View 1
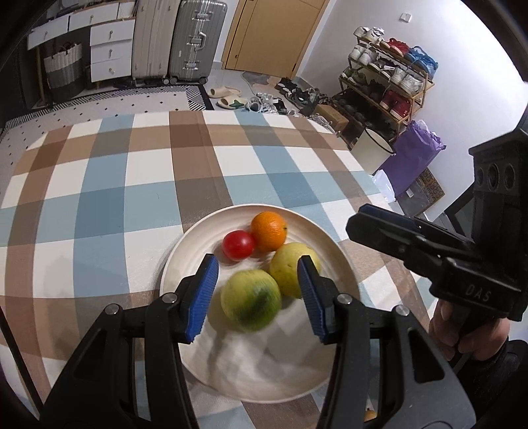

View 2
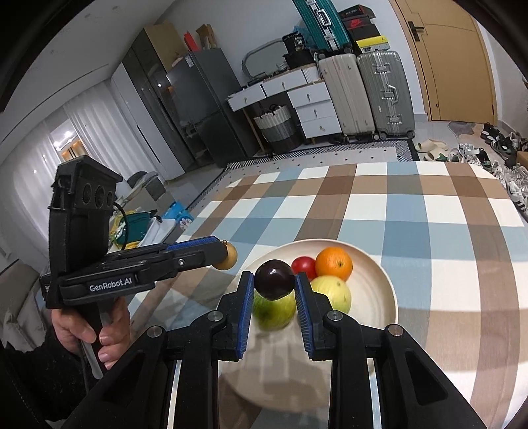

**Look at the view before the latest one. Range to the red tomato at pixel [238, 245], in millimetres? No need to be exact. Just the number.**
177

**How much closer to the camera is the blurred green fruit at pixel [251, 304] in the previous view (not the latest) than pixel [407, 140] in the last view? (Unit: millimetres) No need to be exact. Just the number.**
1080

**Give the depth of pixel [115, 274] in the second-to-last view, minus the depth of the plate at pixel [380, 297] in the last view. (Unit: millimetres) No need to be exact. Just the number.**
-25

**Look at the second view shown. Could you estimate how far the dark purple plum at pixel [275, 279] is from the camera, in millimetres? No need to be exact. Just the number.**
115

